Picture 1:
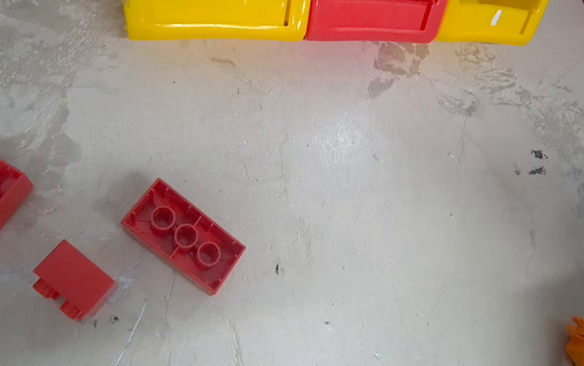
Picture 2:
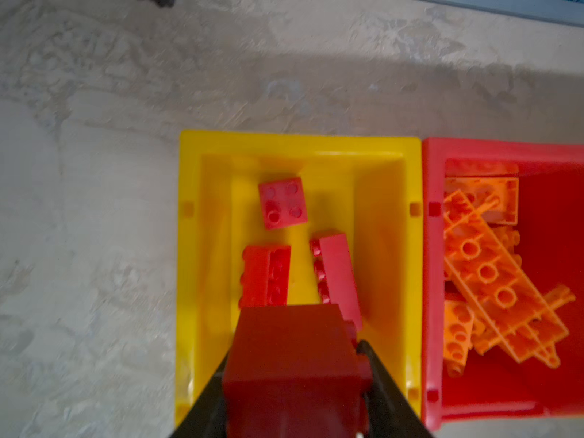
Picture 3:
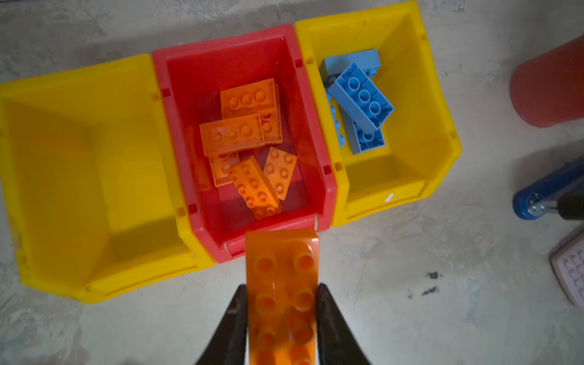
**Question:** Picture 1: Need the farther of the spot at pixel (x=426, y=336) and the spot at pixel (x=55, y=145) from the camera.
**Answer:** spot at pixel (x=426, y=336)

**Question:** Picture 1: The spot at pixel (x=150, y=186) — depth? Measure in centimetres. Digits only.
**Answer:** 24.0

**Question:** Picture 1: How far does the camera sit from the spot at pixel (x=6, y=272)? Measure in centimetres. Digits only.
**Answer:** 20.0

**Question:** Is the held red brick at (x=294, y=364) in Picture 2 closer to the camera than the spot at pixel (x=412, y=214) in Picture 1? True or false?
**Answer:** True.

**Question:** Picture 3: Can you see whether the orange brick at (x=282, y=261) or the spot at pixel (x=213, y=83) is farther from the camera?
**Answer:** spot at pixel (x=213, y=83)

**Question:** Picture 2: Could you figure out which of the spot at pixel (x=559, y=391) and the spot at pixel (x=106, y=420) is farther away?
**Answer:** spot at pixel (x=106, y=420)

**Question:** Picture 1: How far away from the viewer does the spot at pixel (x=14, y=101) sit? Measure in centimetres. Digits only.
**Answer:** 22.7

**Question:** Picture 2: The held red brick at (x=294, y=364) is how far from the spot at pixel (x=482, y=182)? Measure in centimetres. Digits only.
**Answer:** 18.5

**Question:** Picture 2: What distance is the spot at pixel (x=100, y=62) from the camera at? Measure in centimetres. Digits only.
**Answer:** 18.4

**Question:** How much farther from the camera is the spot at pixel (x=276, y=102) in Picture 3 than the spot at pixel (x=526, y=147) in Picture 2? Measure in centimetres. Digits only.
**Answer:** 9.0

